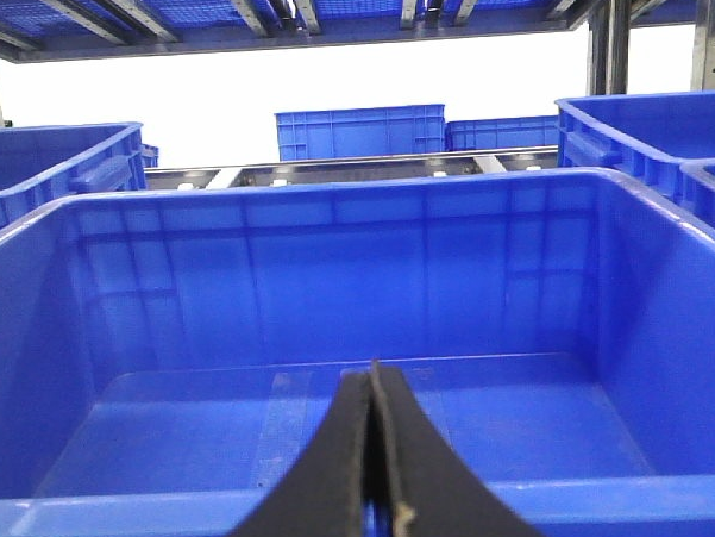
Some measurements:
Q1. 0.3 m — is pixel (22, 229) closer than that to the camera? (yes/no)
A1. No.

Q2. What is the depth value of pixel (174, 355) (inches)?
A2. 20 in.

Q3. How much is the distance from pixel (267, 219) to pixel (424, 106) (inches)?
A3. 45 in.

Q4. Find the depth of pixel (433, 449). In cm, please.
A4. 8 cm.

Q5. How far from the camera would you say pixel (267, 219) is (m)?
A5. 0.46 m.

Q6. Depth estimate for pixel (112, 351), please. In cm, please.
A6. 50 cm.

